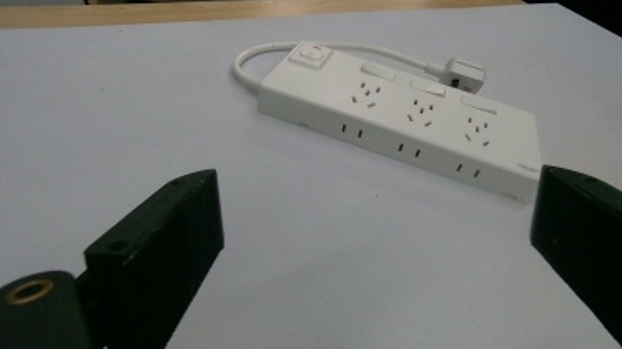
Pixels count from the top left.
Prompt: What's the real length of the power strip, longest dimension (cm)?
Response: approximately 20.9 cm

